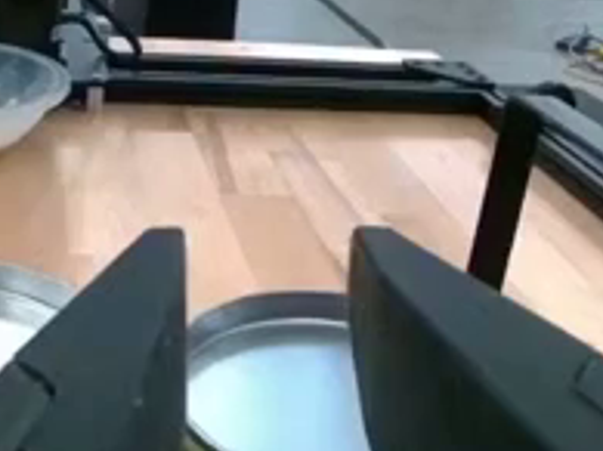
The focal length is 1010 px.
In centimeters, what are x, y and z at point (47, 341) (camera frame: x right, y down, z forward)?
(-1.9, 0.9, 7.6)

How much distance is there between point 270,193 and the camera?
0.62 meters

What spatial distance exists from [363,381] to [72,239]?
1.468 ft

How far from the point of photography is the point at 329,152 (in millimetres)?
698

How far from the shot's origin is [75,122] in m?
0.69

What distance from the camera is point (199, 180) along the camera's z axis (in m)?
0.63

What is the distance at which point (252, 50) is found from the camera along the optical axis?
89.9 cm

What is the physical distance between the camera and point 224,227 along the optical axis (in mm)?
575

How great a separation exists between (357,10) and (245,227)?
148.82 inches

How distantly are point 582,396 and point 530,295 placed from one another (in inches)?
19.10

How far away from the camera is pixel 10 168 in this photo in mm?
606

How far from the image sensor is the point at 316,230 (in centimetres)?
58.7

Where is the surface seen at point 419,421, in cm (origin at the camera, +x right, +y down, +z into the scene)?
(1.0, 1.7, 9.1)

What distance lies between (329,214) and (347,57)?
319 mm

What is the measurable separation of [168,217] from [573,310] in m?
0.22

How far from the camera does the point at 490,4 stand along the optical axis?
4668 mm

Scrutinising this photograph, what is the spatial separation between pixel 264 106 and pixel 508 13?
13.046ft

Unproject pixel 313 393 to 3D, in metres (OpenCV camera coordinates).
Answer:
(0.002, 0.030, 0.187)
